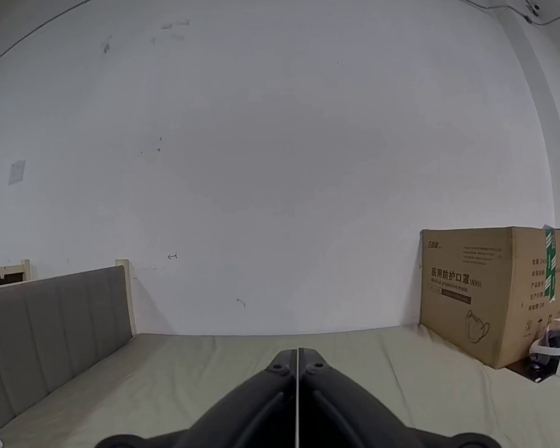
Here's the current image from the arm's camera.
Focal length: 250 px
What distance is the spot at pixel (x=228, y=223) from the camera at? Use a full sentence.
Answer: The distance between the camera and the spot at pixel (x=228, y=223) comes out to 1.19 m.
What's the camera depth reading for the spot at pixel (x=296, y=116)? Use a full sentence.
Answer: The image puts the spot at pixel (x=296, y=116) at a depth of 1.23 m.
Could you work out the distance between the spot at pixel (x=351, y=120) and the spot at pixel (x=92, y=208)? Use a full sentence.
Answer: The segment joining the spot at pixel (x=351, y=120) and the spot at pixel (x=92, y=208) has a length of 1.49 m.
I want to know how far the spot at pixel (x=368, y=62) is from the spot at pixel (x=133, y=70). Use a full sentence.
Answer: Measured in 3D, the distance from the spot at pixel (x=368, y=62) to the spot at pixel (x=133, y=70) is 1.42 m.
Measure the spot at pixel (x=228, y=223) to the spot at pixel (x=296, y=116), straight line. Use a full sentence.
Answer: The distance from the spot at pixel (x=228, y=223) to the spot at pixel (x=296, y=116) is 0.64 m.
Give the depth of the spot at pixel (x=351, y=120) relative to the camera. Use a full sentence.
Answer: Relative to the camera, the spot at pixel (x=351, y=120) sits at a depth of 1.23 m.
How much distance separates the camera from the spot at pixel (x=92, y=208)? Use a full sentence.
Answer: The scene depth at the spot at pixel (x=92, y=208) is 1.18 m.
